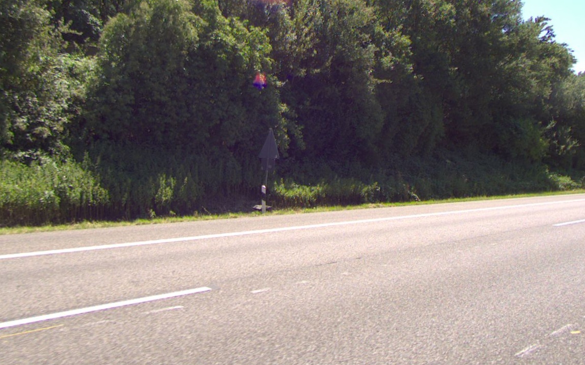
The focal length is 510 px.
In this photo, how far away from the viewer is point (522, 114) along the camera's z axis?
4471cm

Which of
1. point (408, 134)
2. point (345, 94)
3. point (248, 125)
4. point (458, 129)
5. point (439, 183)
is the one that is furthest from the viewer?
point (458, 129)

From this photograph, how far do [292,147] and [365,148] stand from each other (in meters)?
4.11

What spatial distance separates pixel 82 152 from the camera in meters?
16.0

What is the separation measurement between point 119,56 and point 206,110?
13.1ft

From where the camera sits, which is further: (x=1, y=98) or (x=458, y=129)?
(x=458, y=129)

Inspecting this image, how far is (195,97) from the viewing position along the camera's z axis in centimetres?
1868

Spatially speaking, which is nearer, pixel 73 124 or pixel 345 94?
pixel 73 124

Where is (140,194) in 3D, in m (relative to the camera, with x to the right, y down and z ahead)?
(-4.70, 0.36, 15.38)

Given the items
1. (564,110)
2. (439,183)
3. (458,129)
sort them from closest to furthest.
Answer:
1. (439,183)
2. (458,129)
3. (564,110)

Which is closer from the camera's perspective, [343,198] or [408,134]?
[343,198]

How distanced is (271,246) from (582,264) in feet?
16.3

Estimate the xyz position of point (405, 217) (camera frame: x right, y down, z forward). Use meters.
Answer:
(3.38, 1.00, 15.79)

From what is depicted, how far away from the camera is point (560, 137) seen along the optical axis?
1906 inches

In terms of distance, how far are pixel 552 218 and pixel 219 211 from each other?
406 inches

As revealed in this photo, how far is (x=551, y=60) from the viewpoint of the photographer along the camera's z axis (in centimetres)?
5010

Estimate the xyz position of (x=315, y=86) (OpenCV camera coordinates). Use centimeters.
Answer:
(110, -463, 2556)

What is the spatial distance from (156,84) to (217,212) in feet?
16.0

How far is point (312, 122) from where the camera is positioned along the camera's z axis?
986 inches

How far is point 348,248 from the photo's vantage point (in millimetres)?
9566

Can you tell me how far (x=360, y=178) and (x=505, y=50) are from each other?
1090 inches

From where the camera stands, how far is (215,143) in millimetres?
20007

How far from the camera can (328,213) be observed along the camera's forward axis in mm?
16579
